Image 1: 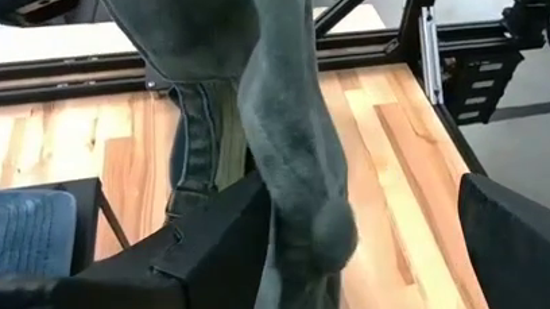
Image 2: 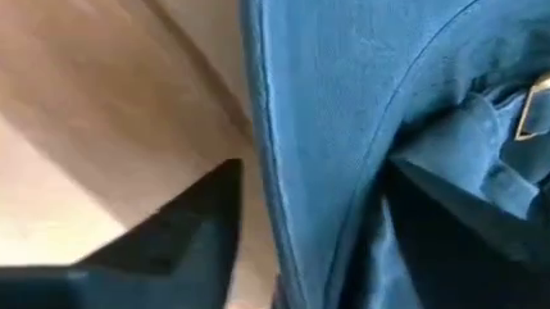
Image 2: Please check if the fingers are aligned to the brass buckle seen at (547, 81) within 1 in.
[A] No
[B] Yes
A
